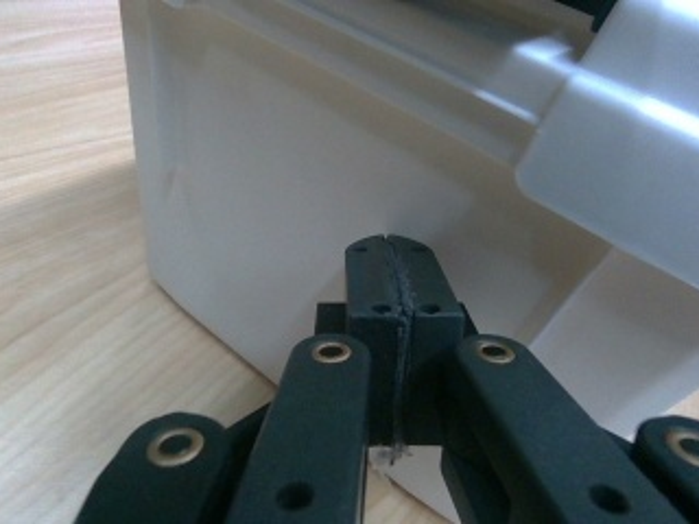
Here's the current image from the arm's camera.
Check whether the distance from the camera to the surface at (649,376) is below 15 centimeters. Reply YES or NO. YES
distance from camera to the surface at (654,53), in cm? 6.4 centimeters
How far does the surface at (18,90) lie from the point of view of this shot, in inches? 10.6 inches
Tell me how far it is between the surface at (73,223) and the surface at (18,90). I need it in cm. 12.6 centimeters
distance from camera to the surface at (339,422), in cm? 5.7 centimeters
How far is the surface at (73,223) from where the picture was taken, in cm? 20.6 centimeters
